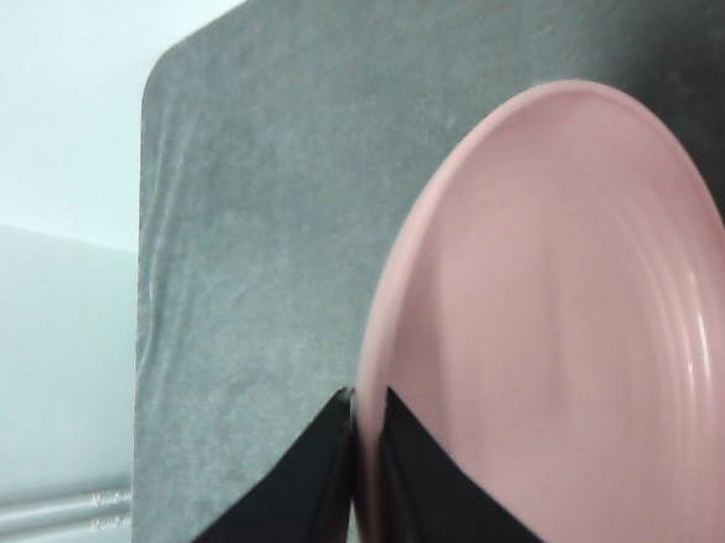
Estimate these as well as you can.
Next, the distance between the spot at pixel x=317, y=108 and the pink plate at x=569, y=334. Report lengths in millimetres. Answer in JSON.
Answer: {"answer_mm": 372}
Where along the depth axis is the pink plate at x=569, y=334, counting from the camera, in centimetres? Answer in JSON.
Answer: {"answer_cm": 19}
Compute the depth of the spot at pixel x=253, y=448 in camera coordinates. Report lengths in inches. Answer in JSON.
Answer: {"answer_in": 19}
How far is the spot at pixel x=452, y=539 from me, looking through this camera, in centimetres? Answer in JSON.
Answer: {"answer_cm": 7}
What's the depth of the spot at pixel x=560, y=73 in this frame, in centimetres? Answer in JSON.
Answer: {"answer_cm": 37}
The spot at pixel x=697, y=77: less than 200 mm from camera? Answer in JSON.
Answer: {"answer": false}
